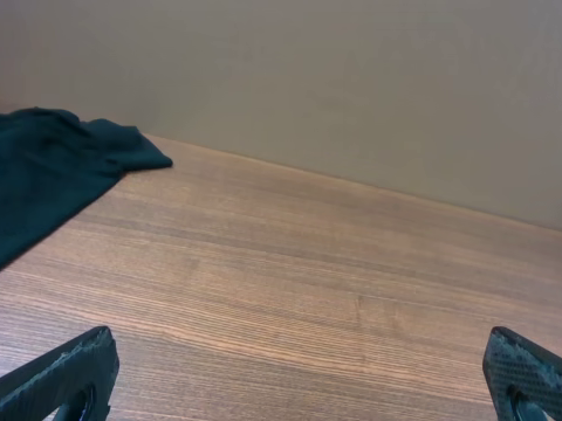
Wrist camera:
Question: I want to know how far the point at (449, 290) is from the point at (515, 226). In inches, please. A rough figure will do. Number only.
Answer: 11

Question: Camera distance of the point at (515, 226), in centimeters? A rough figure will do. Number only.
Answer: 61

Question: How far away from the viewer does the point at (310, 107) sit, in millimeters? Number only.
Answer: 568

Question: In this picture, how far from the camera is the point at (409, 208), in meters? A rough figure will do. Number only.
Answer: 0.58

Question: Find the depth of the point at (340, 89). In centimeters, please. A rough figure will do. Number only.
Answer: 55

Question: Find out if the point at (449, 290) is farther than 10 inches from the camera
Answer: yes

